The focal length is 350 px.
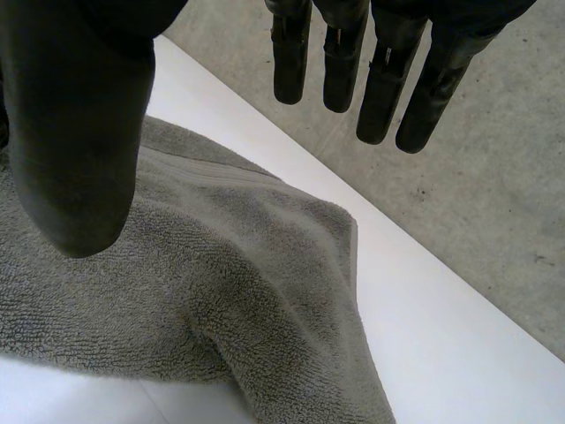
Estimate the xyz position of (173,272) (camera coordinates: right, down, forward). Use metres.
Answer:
(-0.078, 0.047, 0.255)

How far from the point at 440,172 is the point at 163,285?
1.694ft

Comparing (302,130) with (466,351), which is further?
(302,130)

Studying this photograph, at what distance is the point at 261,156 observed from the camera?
601mm

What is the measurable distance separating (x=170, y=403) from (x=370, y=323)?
0.839ft

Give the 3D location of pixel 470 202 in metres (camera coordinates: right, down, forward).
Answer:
(0.322, -0.011, 0.581)

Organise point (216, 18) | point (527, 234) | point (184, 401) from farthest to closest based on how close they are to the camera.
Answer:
1. point (216, 18)
2. point (527, 234)
3. point (184, 401)

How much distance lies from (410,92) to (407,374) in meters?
0.455

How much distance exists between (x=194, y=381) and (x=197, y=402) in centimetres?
1.3

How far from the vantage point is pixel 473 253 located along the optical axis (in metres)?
0.594

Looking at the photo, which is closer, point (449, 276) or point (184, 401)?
point (184, 401)

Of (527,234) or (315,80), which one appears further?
(315,80)

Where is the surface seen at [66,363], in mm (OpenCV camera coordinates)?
(-130, 94, 211)

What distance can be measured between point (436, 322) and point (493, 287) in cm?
19.2

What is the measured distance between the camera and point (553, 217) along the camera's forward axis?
52.4cm

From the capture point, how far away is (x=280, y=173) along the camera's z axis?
58.1 cm

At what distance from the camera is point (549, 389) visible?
0.475 metres

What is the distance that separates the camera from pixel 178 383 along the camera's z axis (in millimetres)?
230

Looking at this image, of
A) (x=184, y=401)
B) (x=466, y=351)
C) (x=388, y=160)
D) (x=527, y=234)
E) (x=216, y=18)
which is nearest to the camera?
(x=184, y=401)

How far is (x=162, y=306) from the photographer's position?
0.800 feet

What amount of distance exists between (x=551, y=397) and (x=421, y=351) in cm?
21.7

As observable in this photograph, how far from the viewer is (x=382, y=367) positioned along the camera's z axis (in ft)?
1.198

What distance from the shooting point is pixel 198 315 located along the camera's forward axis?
240mm
